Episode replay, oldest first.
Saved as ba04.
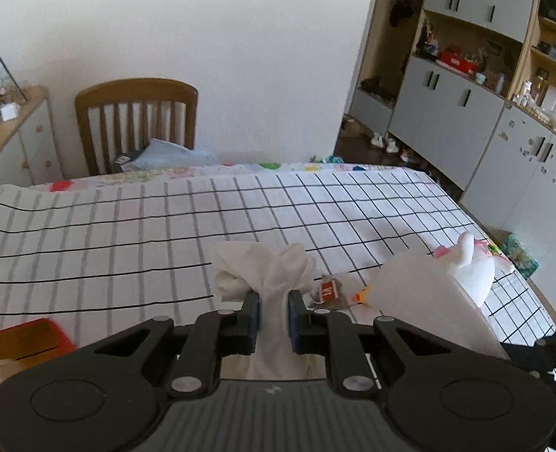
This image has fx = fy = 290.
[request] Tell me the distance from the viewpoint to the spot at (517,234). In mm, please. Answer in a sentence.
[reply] The image puts the spot at (517,234) at a depth of 1511 mm.
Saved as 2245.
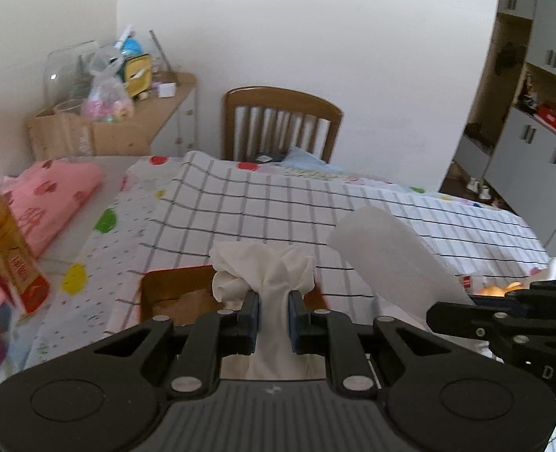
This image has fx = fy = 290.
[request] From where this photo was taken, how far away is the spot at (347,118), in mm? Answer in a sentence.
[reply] Along the camera's viewing axis, the spot at (347,118) is 1185 mm out.
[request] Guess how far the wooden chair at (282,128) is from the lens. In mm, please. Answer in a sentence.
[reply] The wooden chair at (282,128) appears at a camera distance of 1146 mm.
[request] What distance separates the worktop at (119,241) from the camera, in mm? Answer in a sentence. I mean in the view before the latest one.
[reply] The estimated depth of the worktop at (119,241) from the camera is 343 mm.
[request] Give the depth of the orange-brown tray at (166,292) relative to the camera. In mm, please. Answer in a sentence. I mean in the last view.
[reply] In camera coordinates, the orange-brown tray at (166,292) has a depth of 299 mm.
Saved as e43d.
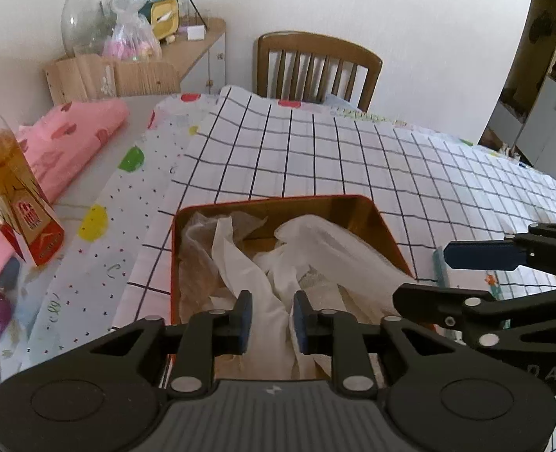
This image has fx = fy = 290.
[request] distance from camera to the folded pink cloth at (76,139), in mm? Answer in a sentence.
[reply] The image puts the folded pink cloth at (76,139) at a depth of 363 mm.
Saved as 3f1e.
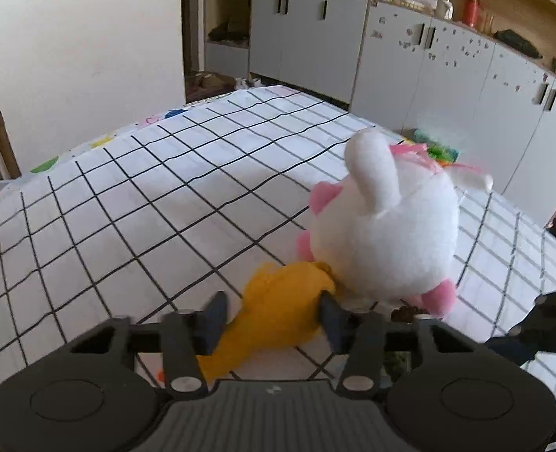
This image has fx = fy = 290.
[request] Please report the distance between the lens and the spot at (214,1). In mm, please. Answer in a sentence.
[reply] Relative to the camera, the spot at (214,1) sits at a depth of 2166 mm.
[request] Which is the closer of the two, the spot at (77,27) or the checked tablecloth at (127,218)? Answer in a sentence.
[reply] Looking at the spot at (77,27) and the checked tablecloth at (127,218), the camera sits closer to the checked tablecloth at (127,218).
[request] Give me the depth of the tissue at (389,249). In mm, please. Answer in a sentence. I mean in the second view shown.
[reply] The distance from the camera to the tissue at (389,249) is 164 mm.
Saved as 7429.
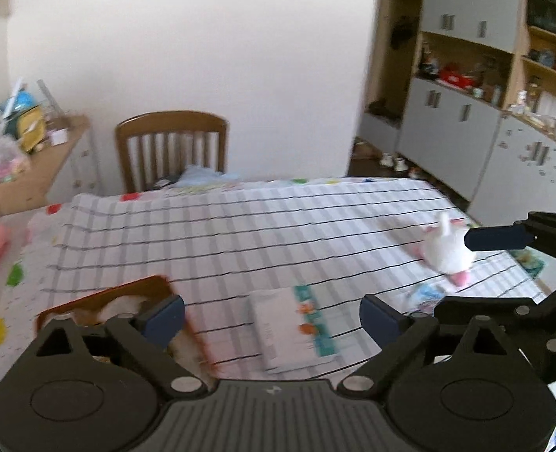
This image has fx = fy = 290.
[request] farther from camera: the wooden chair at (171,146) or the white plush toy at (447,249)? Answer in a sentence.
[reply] Seen from the camera, of the wooden chair at (171,146) and the white plush toy at (447,249) the further one is the wooden chair.
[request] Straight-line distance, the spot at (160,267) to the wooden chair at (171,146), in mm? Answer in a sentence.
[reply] distance from the spot at (160,267) to the wooden chair at (171,146) is roughly 848 mm
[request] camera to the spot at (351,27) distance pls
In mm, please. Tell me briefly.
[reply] The camera depth at the spot at (351,27) is 1121 mm.
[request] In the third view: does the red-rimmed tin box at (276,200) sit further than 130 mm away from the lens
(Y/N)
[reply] Y
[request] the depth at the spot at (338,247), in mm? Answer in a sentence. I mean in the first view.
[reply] Measured from the camera, the spot at (338,247) is 404 mm away.
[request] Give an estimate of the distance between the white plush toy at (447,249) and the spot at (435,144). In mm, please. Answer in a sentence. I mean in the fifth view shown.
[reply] The white plush toy at (447,249) and the spot at (435,144) sit about 2227 mm from each other.
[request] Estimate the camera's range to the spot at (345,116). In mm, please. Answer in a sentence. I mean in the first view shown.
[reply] Seen from the camera, the spot at (345,116) lies at a depth of 2851 mm.
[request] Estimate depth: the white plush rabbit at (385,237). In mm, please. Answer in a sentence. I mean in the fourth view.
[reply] In camera coordinates, the white plush rabbit at (385,237) has a depth of 138 mm.
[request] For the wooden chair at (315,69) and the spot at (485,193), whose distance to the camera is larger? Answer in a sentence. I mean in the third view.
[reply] From the camera's viewpoint, the farther of the wooden chair at (315,69) and the spot at (485,193) is the wooden chair at (315,69).
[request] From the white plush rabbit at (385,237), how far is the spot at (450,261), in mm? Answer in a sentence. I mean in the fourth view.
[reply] Taking depth into account, the white plush rabbit at (385,237) and the spot at (450,261) are 57 mm apart.
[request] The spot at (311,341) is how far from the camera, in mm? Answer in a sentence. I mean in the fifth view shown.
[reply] The distance between the camera and the spot at (311,341) comes out to 323 mm.
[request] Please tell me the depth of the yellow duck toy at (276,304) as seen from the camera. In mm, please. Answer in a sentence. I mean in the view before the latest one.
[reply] The distance between the camera and the yellow duck toy at (276,304) comes out to 140 mm.
